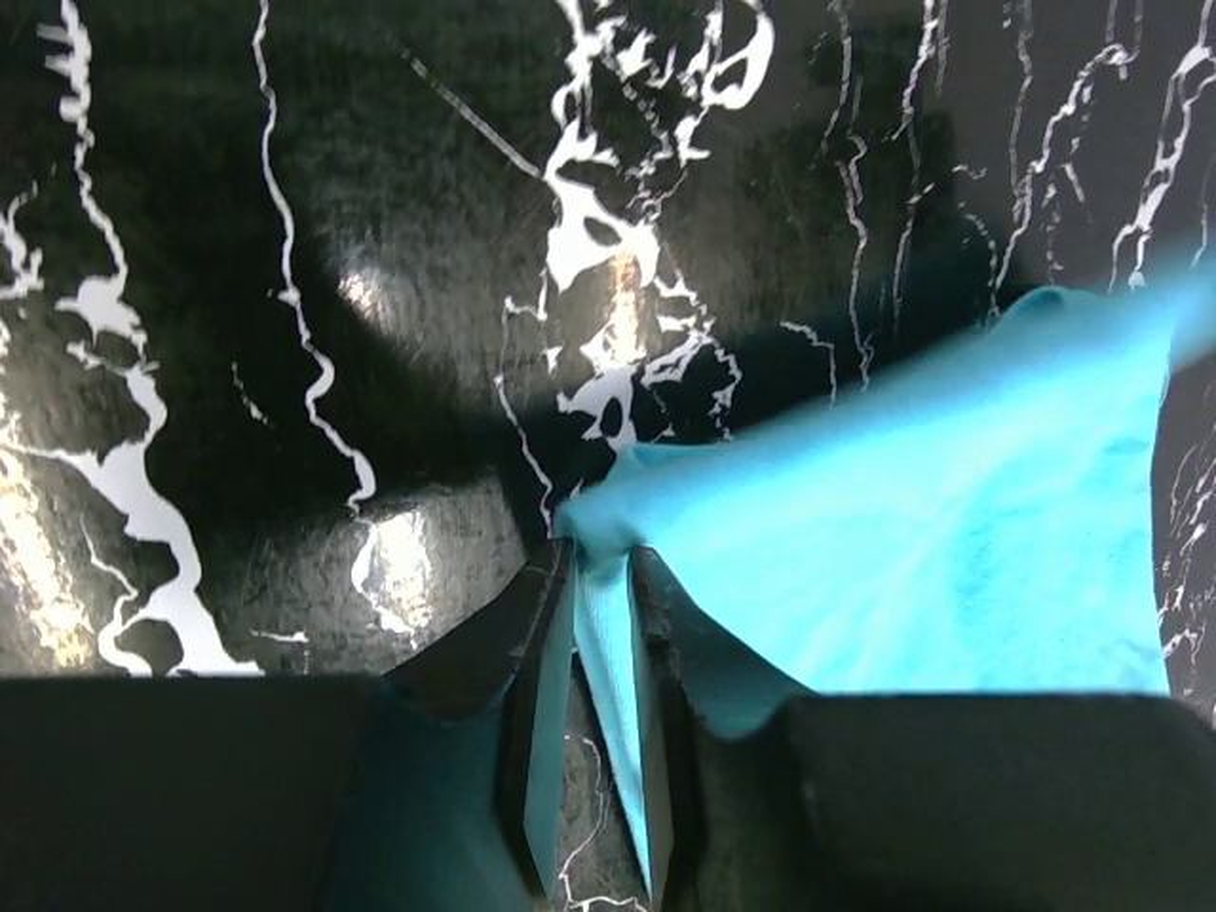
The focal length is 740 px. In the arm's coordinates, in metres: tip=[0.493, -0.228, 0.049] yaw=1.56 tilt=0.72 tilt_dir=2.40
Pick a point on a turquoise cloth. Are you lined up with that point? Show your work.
Turquoise cloth: pixel (939, 531)
Spot straight below the gripper: (575, 537)
Offset right in the picture ≈ 0.119 m
Offset up in the picture ≈ -0.025 m
Picture right, in the arm's axes = (cos(yaw), sin(yaw)) = (cos(1.56), sin(1.56)) = (0.011, 1.000)
Picture up, in the arm's axes = (-sin(yaw), cos(yaw)) = (-1.000, 0.011)
Move = offset right × picture right + offset up × picture up = 0.119 × (0.011, 1.000) + (-0.025) × (-1.000, 0.011) = (0.026, 0.119) m
Goal = tip + move = (0.493, -0.228) + (0.026, 0.119) = (0.519, -0.109) m
Length of the move = √(0.026² + 0.119²) = 0.122 m
Lined up (within 0.02 m)? 0.122 ≥ 0.02, so no
